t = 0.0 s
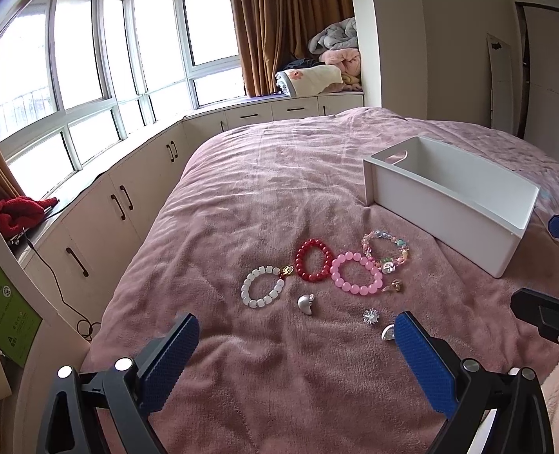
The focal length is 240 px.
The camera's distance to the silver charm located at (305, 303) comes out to 11 in.
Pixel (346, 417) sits 7 in from the camera.
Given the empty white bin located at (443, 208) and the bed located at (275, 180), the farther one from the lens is the bed.
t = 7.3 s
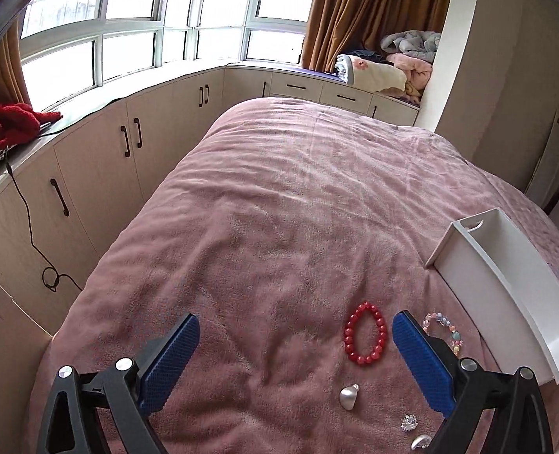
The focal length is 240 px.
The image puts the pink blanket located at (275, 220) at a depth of 13 in.
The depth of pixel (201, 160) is 18 in.
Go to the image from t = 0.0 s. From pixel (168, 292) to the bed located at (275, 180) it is 13 in.
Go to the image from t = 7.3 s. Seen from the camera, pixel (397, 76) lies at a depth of 51 in.
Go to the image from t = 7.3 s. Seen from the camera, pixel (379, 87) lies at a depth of 54 in.
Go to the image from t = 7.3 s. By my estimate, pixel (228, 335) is 9 in from the camera.
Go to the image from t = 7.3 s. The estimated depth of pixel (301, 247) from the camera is 12 in.
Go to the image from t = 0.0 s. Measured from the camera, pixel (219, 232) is 17 in away.
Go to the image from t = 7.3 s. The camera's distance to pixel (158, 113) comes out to 35 in.
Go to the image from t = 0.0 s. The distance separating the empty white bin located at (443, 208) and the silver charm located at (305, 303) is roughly 10 in.
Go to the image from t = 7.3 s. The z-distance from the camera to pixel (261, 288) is 10 in.
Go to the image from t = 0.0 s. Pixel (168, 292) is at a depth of 13 in.
